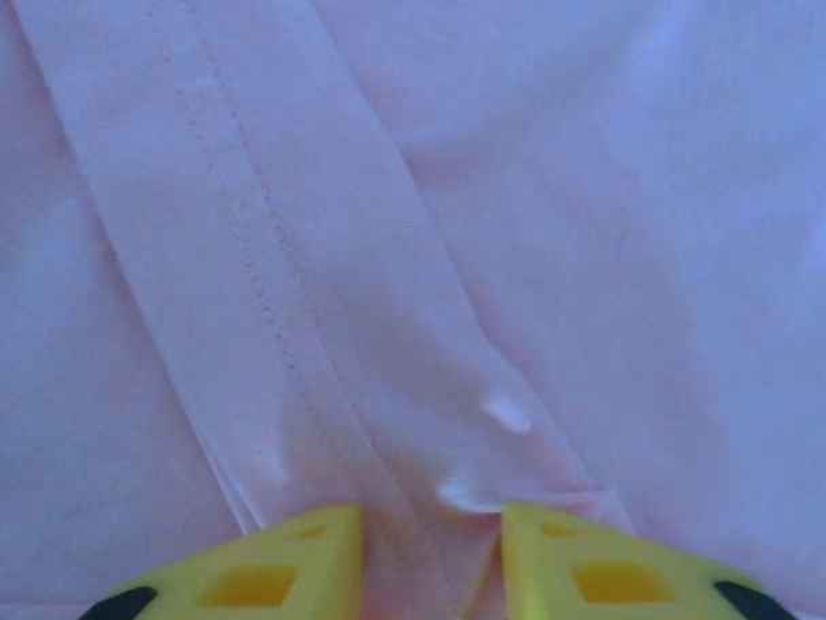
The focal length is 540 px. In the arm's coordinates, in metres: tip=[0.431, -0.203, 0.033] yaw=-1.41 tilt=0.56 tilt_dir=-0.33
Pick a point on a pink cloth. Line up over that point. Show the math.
Pink cloth: at (433, 262)
Where the gripper would land: (425, 524)
Gap right in the image ≈ 0.003 m
Gap up in the image ≈ 0.048 m
Image right, in the arm's axes = (cos(yaw), sin(yaw)) = (cos(-1.41), sin(-1.41)) = (0.160, -0.987)
Image up, in the arm's axes = (-sin(yaw), cos(yaw)) = (0.987, 0.160)
Move = gap right * image right + gap up * image up = 0.003 * (0.160, -0.987) + 0.048 * (0.987, 0.160) = (0.048, 0.005) m
New position = tip + move = (0.431, -0.203) + (0.048, 0.005) = (0.479, -0.198) m
Distance to move = sqrt(0.048^2 + 0.005^2) = 0.048 m
Already lined up (within 0.02 m)? 0.048 >= 0.02, so no
